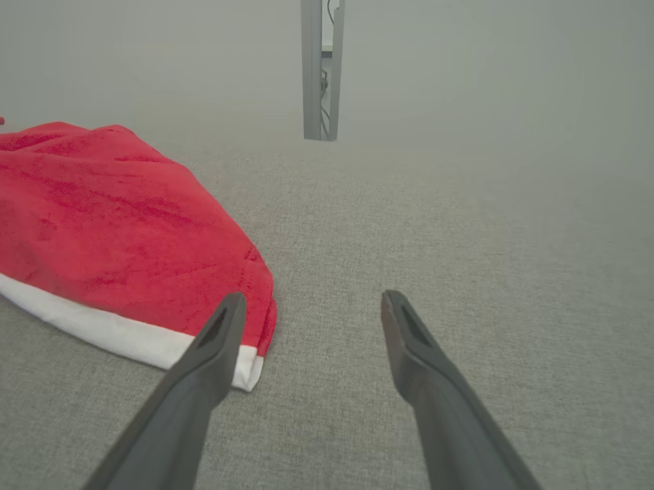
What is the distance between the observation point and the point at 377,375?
16.5cm

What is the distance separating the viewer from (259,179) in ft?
1.008

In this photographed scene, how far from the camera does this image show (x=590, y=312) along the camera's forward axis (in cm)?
20.7

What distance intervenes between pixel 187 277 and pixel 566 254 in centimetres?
26.1

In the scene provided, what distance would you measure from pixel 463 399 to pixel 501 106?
0.697 metres

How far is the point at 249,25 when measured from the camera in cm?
59.1

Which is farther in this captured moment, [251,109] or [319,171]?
[251,109]

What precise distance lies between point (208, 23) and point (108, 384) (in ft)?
2.151

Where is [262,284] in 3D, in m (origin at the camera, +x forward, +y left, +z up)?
(0.176, 0.034, -0.021)

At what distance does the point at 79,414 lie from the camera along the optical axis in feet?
0.473

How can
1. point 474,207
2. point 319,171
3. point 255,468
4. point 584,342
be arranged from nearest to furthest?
point 255,468, point 584,342, point 474,207, point 319,171

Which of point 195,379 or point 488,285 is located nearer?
point 195,379

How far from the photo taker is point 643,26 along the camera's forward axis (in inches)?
20.45

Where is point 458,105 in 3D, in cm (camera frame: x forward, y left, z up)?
(64.5, -24.6, 26.3)

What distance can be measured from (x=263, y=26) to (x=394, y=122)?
0.988 ft

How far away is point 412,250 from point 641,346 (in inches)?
5.33

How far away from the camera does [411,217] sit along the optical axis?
0.275 metres

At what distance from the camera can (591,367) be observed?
176 mm

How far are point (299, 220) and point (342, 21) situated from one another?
19.56 inches

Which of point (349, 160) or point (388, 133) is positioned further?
point (388, 133)

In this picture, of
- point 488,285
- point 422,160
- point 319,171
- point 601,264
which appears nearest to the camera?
point 488,285

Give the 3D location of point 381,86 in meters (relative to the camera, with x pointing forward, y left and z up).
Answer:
(0.645, -0.103, 0.301)

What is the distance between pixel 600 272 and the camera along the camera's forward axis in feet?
0.787
